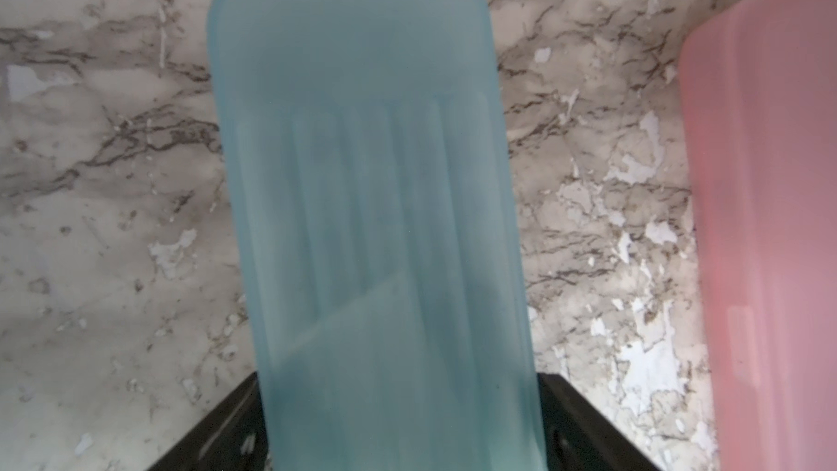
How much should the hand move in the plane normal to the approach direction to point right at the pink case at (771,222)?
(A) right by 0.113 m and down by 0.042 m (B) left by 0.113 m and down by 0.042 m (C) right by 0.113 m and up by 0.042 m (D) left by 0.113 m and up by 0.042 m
(C) right by 0.113 m and up by 0.042 m
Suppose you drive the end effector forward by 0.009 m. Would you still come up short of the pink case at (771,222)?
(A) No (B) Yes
(B) Yes
